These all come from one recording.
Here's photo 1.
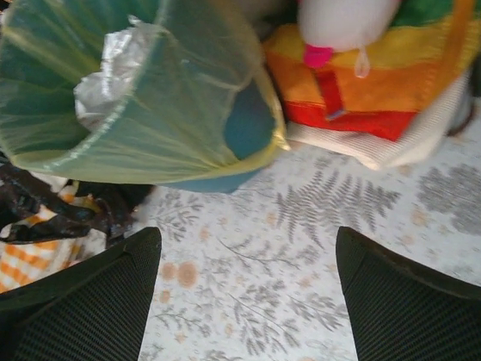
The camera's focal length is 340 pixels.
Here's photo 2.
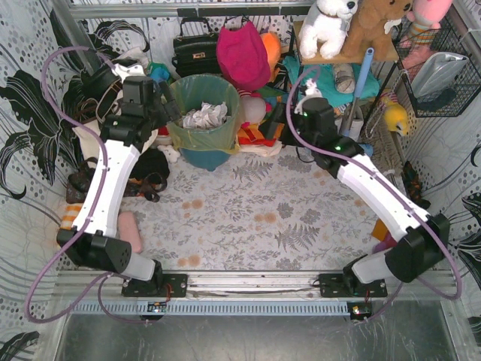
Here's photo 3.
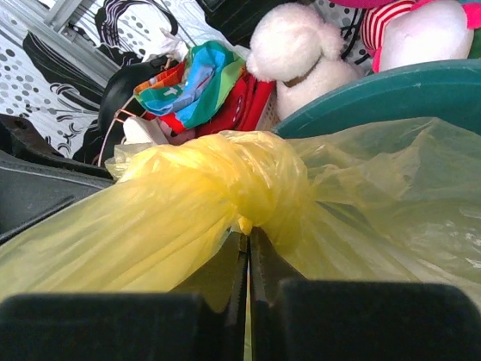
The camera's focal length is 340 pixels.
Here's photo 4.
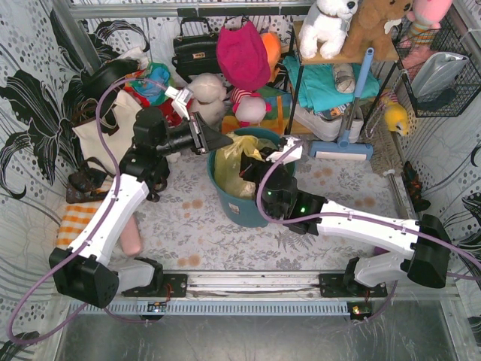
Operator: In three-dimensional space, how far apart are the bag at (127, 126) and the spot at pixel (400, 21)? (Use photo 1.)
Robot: 32.6 cm
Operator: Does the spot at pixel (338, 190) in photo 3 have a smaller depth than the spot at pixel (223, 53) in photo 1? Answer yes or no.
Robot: yes
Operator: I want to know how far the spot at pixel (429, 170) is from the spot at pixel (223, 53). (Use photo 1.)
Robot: 25.6 cm
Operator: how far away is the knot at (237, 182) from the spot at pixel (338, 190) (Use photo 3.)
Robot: 6.3 cm
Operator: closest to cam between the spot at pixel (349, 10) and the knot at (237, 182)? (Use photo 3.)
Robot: the knot at (237, 182)
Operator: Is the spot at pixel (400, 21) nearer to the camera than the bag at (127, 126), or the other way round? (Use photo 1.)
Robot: the bag at (127, 126)
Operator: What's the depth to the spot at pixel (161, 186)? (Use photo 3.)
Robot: 14.5 cm
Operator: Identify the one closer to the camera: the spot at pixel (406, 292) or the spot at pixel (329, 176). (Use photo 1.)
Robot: the spot at pixel (406, 292)
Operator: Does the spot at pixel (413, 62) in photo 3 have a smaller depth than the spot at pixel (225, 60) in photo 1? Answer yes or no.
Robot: no
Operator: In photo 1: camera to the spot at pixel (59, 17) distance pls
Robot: 37.3 cm
